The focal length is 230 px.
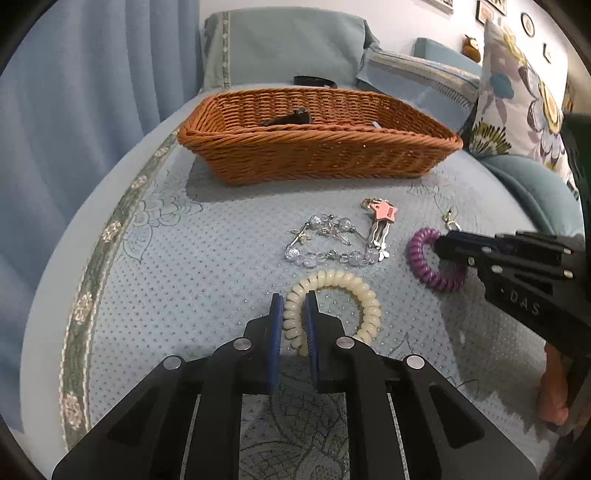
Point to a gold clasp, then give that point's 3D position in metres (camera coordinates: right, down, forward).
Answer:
(451, 220), at (0.153, -0.022, 0.183)

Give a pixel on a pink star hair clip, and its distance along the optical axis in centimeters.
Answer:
(381,222), 17.3 centimeters

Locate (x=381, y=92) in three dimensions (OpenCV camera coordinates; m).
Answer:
(0.345, -0.614, 0.721)

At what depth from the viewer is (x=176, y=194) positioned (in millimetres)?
200

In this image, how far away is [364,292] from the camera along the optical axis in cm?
12.7

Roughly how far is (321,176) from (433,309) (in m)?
0.155

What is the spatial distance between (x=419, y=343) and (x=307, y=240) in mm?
103

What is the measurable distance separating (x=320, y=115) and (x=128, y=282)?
31.3 centimetres

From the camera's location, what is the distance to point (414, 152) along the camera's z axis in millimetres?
184

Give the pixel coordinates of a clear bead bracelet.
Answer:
(325, 240)

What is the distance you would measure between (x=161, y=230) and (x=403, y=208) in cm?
21.6

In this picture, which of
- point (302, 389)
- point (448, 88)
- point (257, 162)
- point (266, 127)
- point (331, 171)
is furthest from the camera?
point (448, 88)

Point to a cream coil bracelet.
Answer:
(366, 295)

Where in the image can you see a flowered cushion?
(517, 92)

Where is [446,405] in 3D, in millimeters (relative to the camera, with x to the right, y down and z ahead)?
(46, 50, 45)

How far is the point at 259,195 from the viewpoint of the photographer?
0.644ft

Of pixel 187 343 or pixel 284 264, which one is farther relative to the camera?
pixel 284 264

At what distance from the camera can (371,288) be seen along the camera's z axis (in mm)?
136

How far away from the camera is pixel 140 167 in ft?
0.845

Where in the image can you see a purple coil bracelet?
(425, 271)

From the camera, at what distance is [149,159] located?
0.890ft

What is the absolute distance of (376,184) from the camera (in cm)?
21.5
